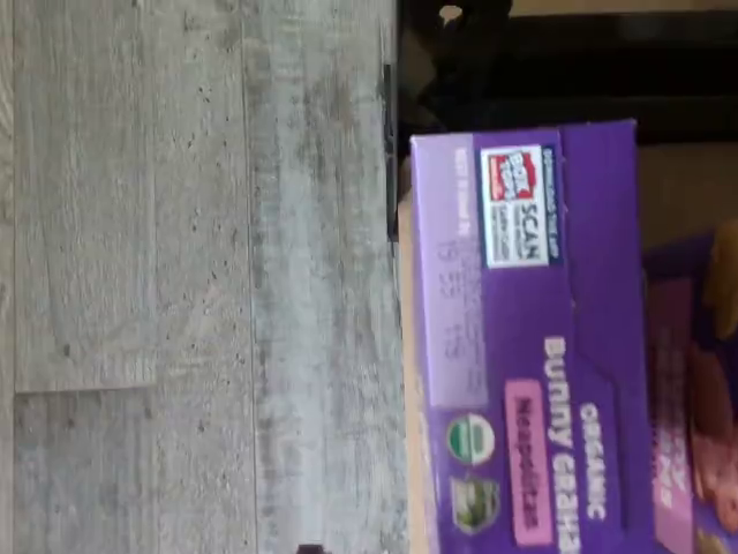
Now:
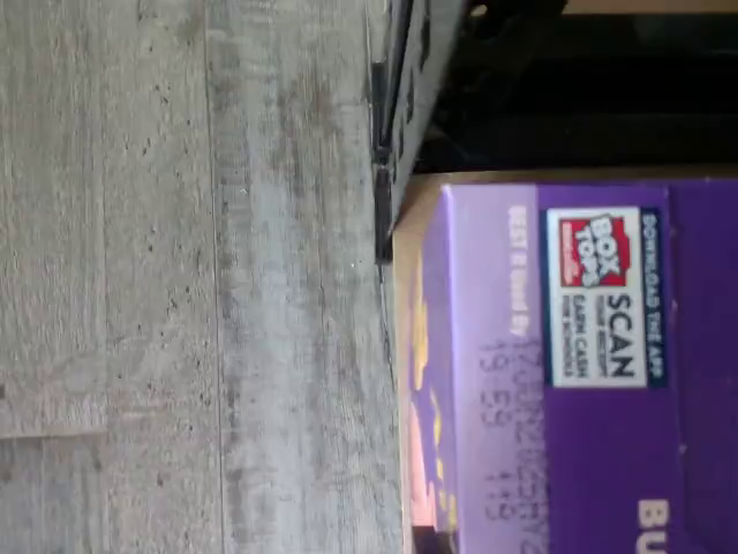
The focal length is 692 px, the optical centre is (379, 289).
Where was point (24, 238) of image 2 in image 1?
[87, 219]
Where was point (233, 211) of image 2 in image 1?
[265, 195]
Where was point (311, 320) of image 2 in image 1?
[332, 290]
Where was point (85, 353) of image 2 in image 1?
[138, 317]
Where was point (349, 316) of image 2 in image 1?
[366, 287]
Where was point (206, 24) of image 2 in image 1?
[243, 34]
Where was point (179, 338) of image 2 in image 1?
[218, 305]
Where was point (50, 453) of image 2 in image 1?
[107, 403]
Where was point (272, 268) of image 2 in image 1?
[298, 244]
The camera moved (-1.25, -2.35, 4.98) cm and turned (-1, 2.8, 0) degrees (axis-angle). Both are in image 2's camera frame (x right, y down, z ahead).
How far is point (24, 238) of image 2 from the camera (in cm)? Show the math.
In image 1: (87, 219)
Lens distortion: small
Without the rotation = (87, 219) rotated by (1, -2.8, 0) degrees = (46, 205)
Shift in y = 205 - 238 = -33 px
Pixels from centre = 205 - 289 = -84 px
Depth = (focal length * move down - pixels from centre * move ahead) / shift = (692 * (-2.35) - (-84) * 4.98) / (-33) = (-1626.2 - (-418.32)) / (-33) = -1207.88 / (-33) = 36.6 cm
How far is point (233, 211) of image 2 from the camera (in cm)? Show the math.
In image 1: (265, 195)
Lens distortion: small
Without the rotation = (265, 195) rotated by (1, -2.8, 0) degrees = (230, 182)
Shift in y = 182 - 211 = -29 px
Pixels from centre = 182 - 289 = -107 px
Depth = (focal length * move down - pixels from centre * move ahead) / shift = (692 * (-2.35) - (-107) * 4.98) / (-29) = (-1626.2 - (-532.86)) / (-29) = -1093.34 / (-29) = 37.7 cm
